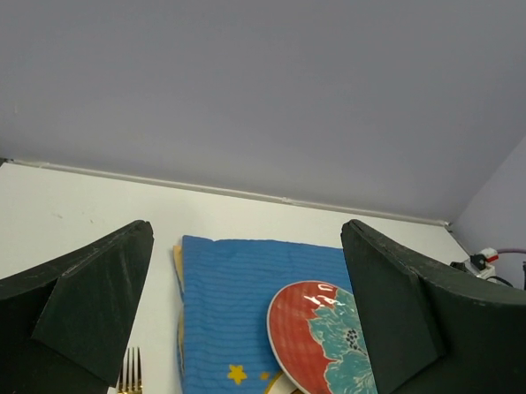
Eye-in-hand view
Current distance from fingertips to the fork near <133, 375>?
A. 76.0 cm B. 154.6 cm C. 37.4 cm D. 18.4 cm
C. 37.4 cm
